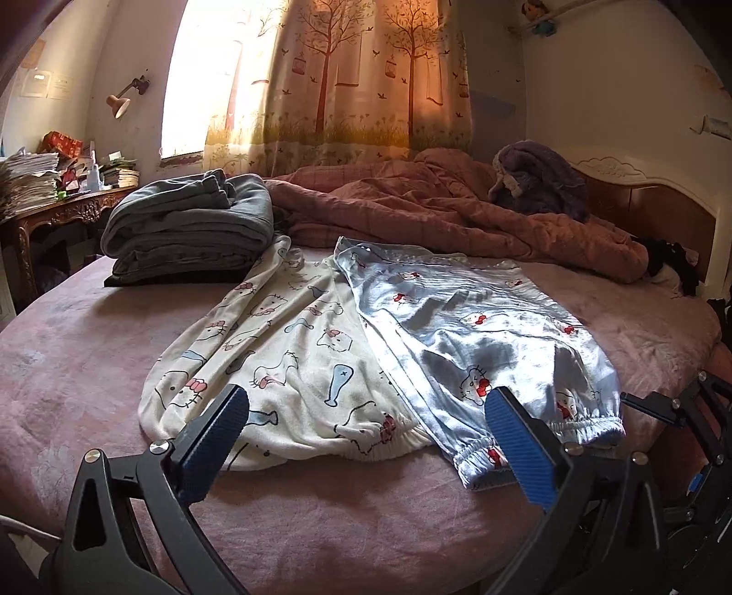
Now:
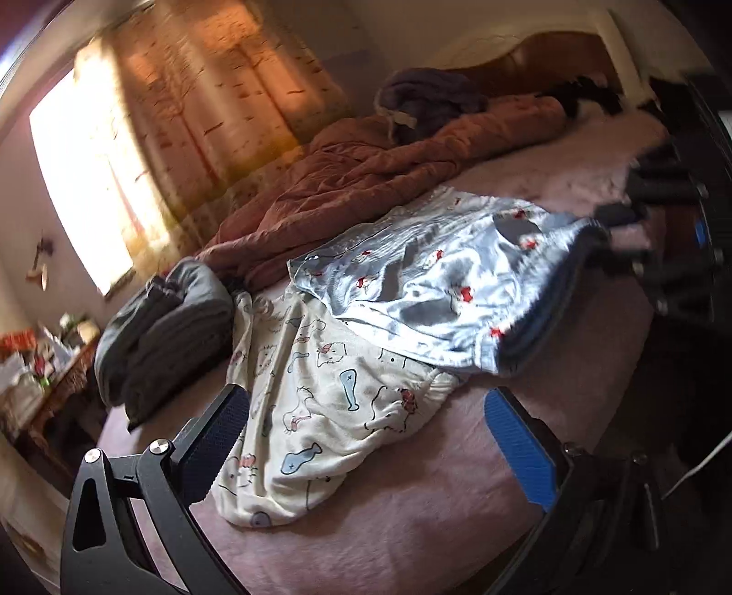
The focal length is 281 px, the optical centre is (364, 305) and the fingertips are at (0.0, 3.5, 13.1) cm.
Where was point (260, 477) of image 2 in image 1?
[199, 407]
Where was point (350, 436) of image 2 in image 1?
[312, 428]
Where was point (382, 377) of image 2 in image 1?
[374, 393]
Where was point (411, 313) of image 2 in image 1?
[431, 356]
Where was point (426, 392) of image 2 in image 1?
[406, 431]
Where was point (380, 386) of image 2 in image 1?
[369, 400]
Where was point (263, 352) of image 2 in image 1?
[271, 298]
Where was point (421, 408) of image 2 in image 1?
[394, 443]
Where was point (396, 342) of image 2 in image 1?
[399, 376]
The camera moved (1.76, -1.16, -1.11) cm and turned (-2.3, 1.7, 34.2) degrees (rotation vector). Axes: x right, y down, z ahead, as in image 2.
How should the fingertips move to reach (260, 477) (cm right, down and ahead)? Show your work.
In image 1: (199, 407)
Lens distortion: too large to triangulate
Depth by eye ≈ 16.1 cm
Right of the camera ≈ -7.4 cm
Down from the camera ≈ 12.1 cm
Offset = (right, down, depth) − fingertips = (-7.4, 12.1, 16.1) − (0.0, 3.5, 13.1) = (-7.4, 8.6, 3.0) cm
Would the fingertips close on that exact spot? no
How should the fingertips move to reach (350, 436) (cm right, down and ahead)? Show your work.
In image 1: (312, 428)
Lens distortion: too large to triangulate
Depth by eye ≈ 15.6 cm
Right of the camera ≈ -0.8 cm
Down from the camera ≈ 7.9 cm
Offset = (right, down, depth) − fingertips = (-0.8, 7.9, 15.6) − (0.0, 3.5, 13.1) = (-0.8, 4.4, 2.5) cm
Would the fingertips close on that exact spot? no
